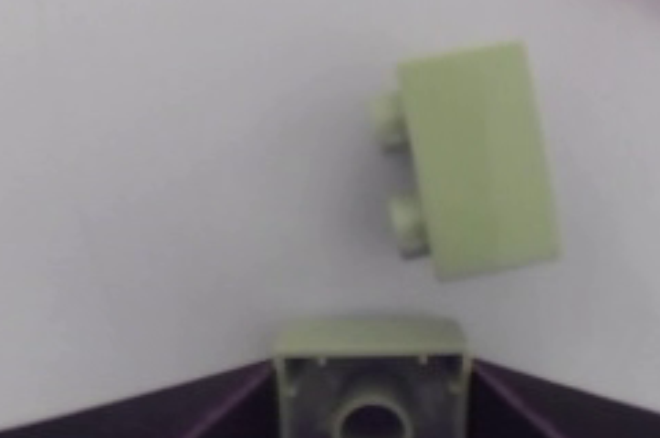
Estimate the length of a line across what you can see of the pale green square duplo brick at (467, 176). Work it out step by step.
Actual span ~ 3.0 cm
Edges: (447, 56), (483, 272)
Span in pixels = sqrt((483 - 447)**2 + (272 - 56)**2) = 219 px
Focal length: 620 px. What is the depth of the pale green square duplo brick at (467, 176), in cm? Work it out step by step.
Distance from the camera = focal length * actual span / span in pixels = 620 * 3.0 / 219 = 8.5 cm
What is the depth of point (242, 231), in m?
0.119
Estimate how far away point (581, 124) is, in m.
0.114
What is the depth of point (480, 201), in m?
0.084
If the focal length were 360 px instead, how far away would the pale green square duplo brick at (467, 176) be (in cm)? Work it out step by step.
Distance from the camera = focal length * actual span / span in pixels = 360 * 3.0 / 219 = 4.9 cm
